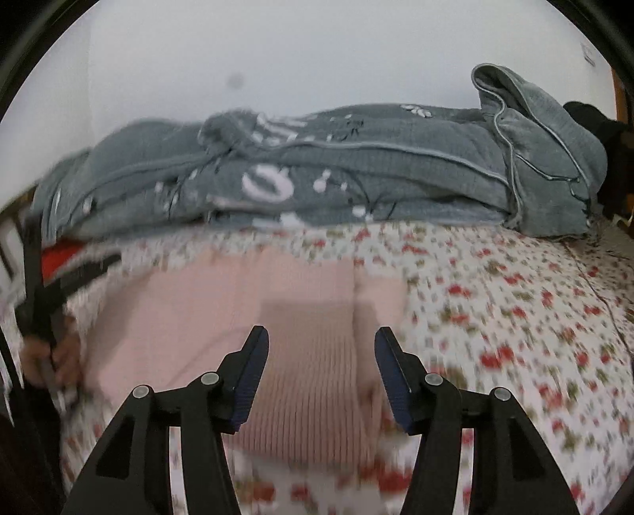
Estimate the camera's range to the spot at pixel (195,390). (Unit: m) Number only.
0.066
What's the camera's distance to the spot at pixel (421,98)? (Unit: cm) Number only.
53.4
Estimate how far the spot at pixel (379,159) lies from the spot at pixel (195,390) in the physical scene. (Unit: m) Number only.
0.395
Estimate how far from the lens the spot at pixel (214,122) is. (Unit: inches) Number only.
16.0
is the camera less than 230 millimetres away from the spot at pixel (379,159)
No.
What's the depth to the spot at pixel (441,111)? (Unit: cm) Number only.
51.3
